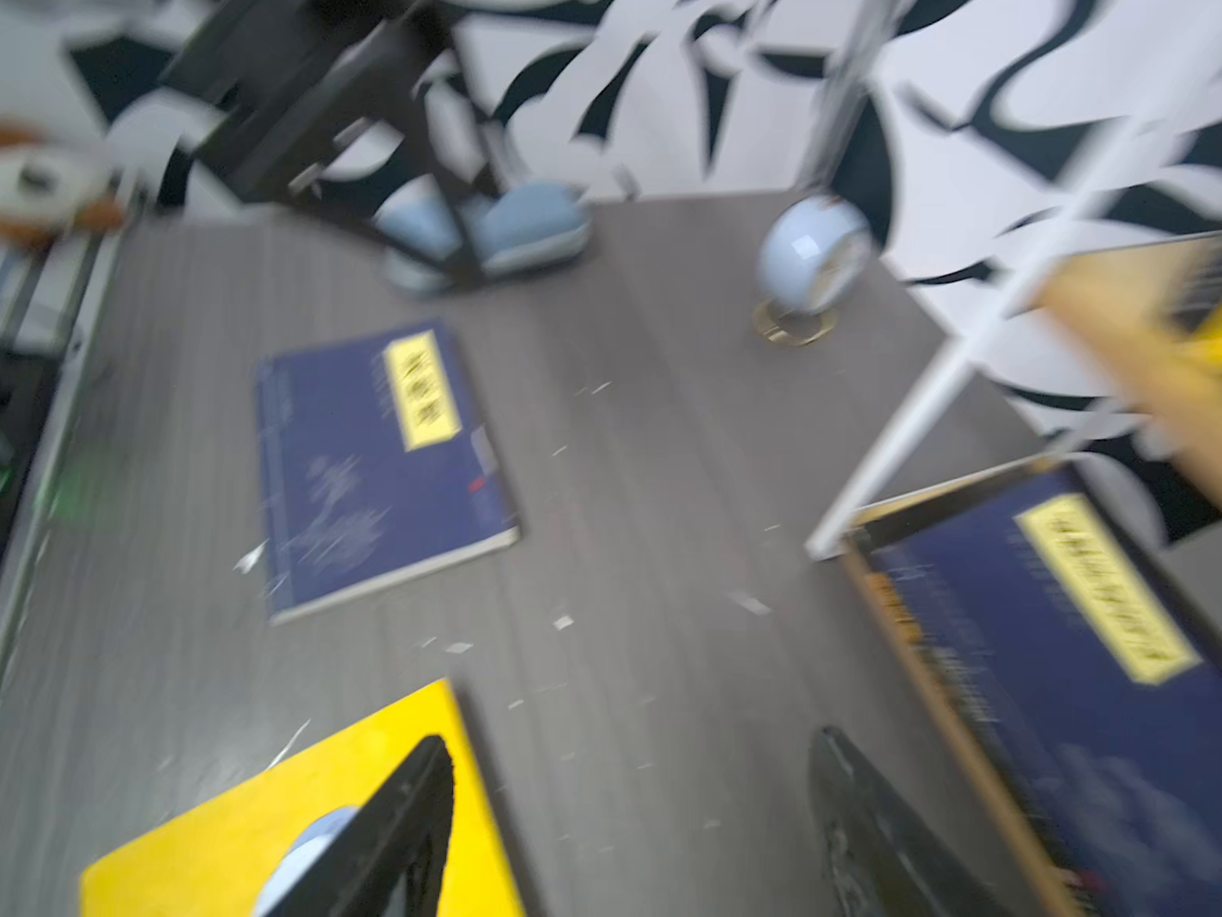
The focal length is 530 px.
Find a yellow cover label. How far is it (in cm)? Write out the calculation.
Location: (1064, 530)
Edge pixels: (1079, 610), (1135, 569)
Size in pixels = sqrt((1135 - 1079)^2 + (610 - 569)^2) = 69 px
True size: about 3.8 cm
Depth = focal length * true size / size in pixels = 530 * 3.8 / 69 = 29.2 cm
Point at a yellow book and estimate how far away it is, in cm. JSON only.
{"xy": [198, 869], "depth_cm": 21.1}
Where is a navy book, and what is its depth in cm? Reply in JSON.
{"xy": [386, 498], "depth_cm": 32.0}
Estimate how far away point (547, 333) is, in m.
0.44
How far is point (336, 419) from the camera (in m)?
0.35
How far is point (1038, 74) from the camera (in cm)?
46.4
